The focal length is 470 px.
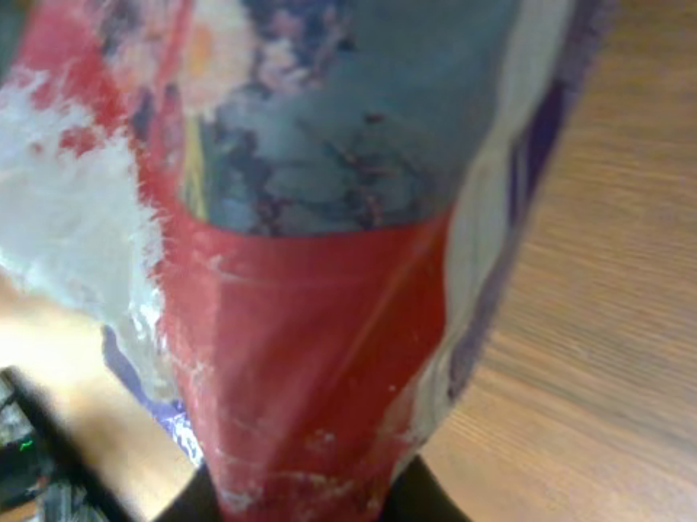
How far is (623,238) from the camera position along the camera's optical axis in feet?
0.598

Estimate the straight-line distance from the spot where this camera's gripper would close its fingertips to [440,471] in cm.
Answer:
17.0

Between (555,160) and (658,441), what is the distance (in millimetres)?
112

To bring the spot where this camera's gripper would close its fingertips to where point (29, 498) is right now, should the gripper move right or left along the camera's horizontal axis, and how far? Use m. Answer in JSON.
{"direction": "left", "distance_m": 0.368}

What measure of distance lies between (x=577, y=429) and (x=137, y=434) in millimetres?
395

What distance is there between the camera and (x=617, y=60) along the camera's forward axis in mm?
177

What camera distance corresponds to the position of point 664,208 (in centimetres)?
17.4

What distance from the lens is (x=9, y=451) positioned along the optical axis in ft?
1.716

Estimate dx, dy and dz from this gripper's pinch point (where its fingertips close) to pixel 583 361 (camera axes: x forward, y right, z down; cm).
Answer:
(10.0, 10.1, 0.6)

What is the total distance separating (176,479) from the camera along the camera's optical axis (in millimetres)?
403

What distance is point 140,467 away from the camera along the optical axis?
1.453 ft

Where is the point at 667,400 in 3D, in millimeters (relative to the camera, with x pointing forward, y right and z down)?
(179, 115, 51)

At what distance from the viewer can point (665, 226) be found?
17.4 centimetres

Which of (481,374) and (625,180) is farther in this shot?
(481,374)

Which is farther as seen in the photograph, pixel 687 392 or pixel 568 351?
pixel 568 351

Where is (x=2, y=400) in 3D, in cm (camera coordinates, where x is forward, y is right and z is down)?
(63.2, -49.6, 20.1)

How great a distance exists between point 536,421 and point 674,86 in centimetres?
13.8

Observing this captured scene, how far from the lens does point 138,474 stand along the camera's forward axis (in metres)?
0.447

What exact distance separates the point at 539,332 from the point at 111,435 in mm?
457

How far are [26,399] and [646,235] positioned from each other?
0.763 m

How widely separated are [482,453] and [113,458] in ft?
1.378

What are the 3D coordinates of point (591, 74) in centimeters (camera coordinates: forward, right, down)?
(18.3, 9.1, -7.0)

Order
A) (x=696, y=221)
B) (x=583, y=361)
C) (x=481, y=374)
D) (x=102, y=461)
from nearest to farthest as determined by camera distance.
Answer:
(x=696, y=221) < (x=583, y=361) < (x=481, y=374) < (x=102, y=461)

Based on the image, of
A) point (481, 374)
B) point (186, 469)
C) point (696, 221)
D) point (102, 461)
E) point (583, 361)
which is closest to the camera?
point (696, 221)

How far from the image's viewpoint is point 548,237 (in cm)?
19.8

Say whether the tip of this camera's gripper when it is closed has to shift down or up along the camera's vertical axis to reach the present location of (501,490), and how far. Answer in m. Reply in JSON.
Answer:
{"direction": "down", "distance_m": 0.071}
